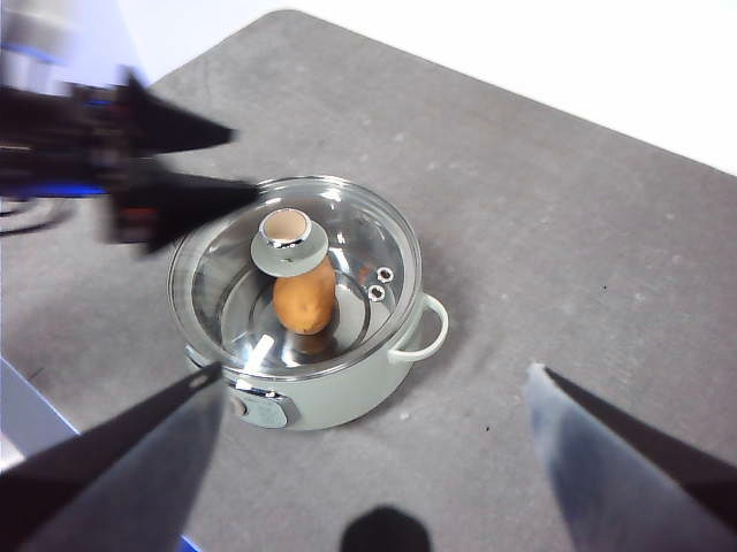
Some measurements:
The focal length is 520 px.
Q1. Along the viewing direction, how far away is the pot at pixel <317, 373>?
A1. The camera is 433 mm from the pot at pixel <317, 373>.

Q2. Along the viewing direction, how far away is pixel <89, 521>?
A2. The camera is 77 mm from pixel <89, 521>.

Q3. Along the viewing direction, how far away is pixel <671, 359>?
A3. The camera is 574 mm from pixel <671, 359>.

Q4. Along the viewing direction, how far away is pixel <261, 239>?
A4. The camera is 465 mm from pixel <261, 239>.

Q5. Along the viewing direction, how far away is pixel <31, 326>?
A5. The camera is 619 mm from pixel <31, 326>.

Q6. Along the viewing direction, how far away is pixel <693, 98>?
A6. The camera is 703 mm from pixel <693, 98>.

